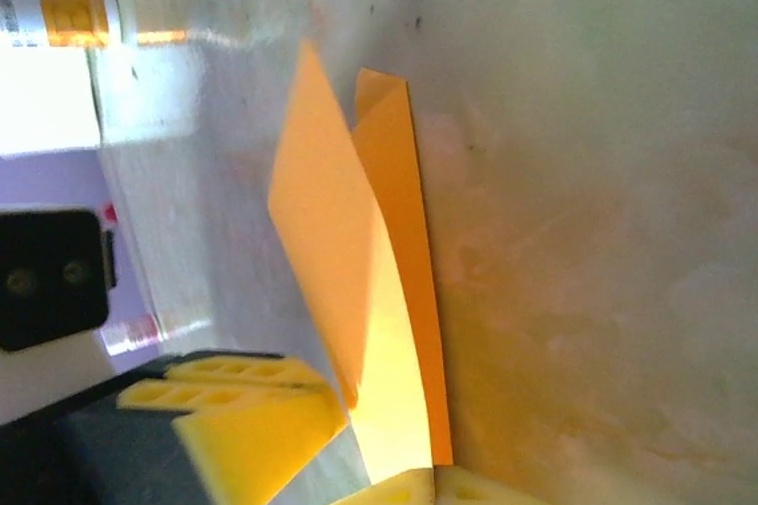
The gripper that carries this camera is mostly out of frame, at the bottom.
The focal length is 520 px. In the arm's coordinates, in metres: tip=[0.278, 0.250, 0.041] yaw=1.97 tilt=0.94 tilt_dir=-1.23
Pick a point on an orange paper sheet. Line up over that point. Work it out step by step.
Orange paper sheet: pixel (344, 197)
Where the gripper would land: (544, 429)
Offset right in the image ≈ -0.061 m
Offset up in the image ≈ 0.041 m
Image right, in the arm's axes = (cos(yaw), sin(yaw)) = (cos(1.97), sin(1.97)) = (-0.389, 0.921)
Image up, in the arm's axes = (-sin(yaw), cos(yaw)) = (-0.921, -0.389)
Move = offset right · image right + offset up · image up = -0.061 · (-0.389, 0.921) + 0.041 · (-0.921, -0.389) = (-0.014, -0.072) m
Goal = tip + move = (0.278, 0.250) + (-0.014, -0.072) = (0.264, 0.178) m
Distance to move = √((-0.014)² + (-0.072)²) = 0.073 m
Already lined up (within 0.02 m)? 0.073 ≥ 0.02, so no
